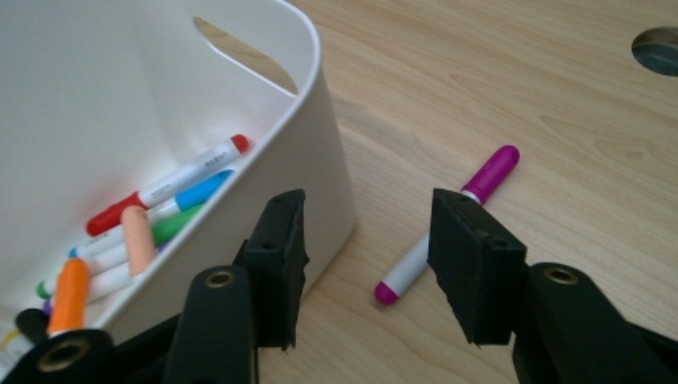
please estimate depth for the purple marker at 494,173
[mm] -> approximately 224 millimetres
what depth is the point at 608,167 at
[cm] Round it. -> approximately 23 centimetres
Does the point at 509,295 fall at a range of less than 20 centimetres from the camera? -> yes
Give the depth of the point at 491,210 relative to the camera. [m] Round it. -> approximately 0.23 metres
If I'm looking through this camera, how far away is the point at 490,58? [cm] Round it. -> approximately 28 centimetres
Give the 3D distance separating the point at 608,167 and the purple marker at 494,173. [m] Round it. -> approximately 0.08 metres
